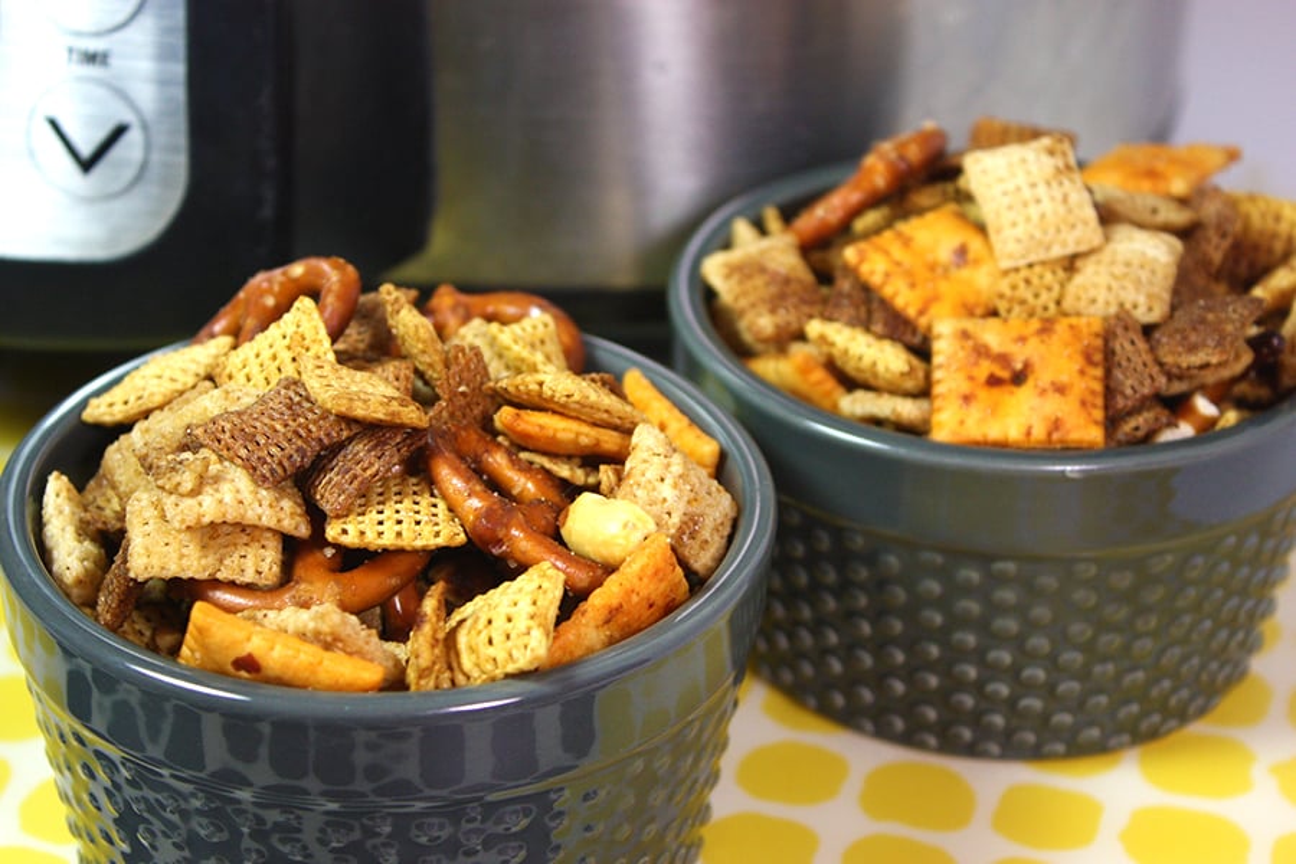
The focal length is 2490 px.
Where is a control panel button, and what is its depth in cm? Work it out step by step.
Location: (87, 138)
Opposite edges: (36, 102), (138, 174)
Size in the image = sqrt((138 - 36)^2 + (174 - 102)^2) = 125 px
Real size: about 2.0 cm
Depth = focal length * real size / size in the image = 2490 * 2.0 / 125 = 39.8 cm
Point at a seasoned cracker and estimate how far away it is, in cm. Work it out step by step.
Location: (270, 654)
Opposite edges: (185, 632), (382, 683)
Size in the image = sqrt((382 - 185)^2 + (683 - 632)^2) = 203 px
Real size: about 2.4 cm
Depth = focal length * real size / size in the image = 2490 * 2.4 / 203 = 29.4 cm
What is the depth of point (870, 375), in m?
0.364
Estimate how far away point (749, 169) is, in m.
0.430
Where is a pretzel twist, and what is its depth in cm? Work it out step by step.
Location: (320, 582)
Opposite edges: (190, 596), (426, 562)
Size in the image = sqrt((426 - 190)^2 + (596 - 562)^2) = 238 px
Real size: about 3.0 cm
Depth = focal length * real size / size in the image = 2490 * 3.0 / 238 = 31.4 cm
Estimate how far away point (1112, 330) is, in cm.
35.9
